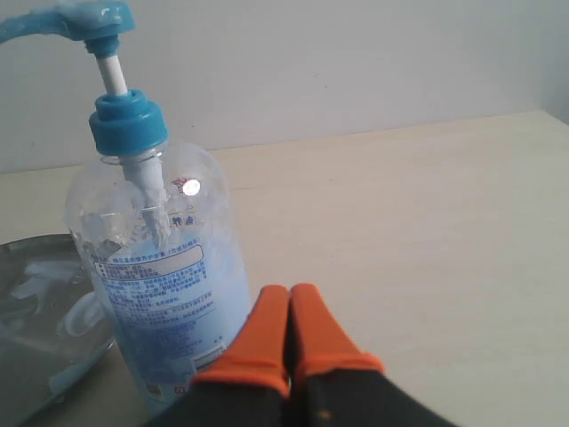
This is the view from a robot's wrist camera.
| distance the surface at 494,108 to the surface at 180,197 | 24.1in. |
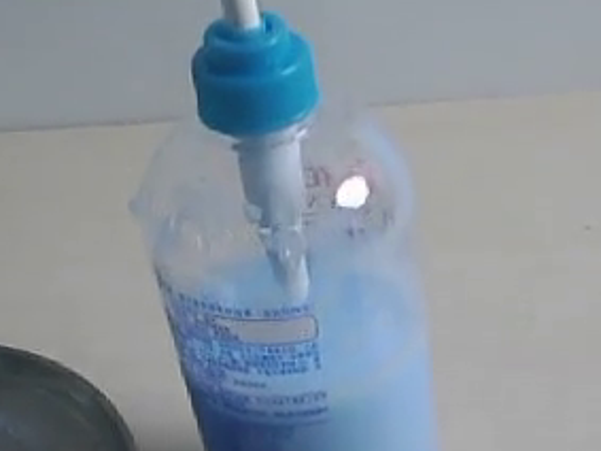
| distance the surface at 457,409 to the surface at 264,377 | 6.7in. |
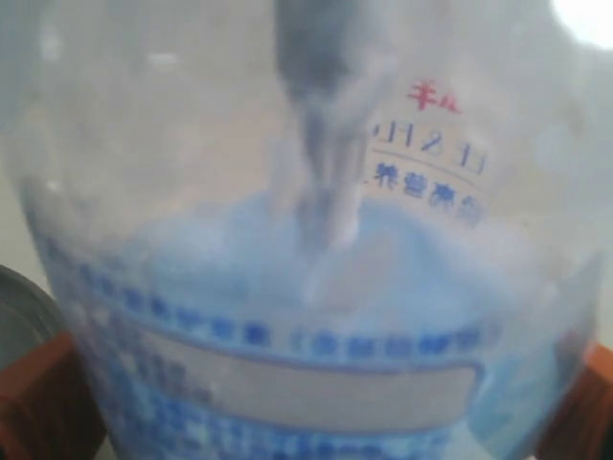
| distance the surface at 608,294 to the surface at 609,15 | 9.0in. |
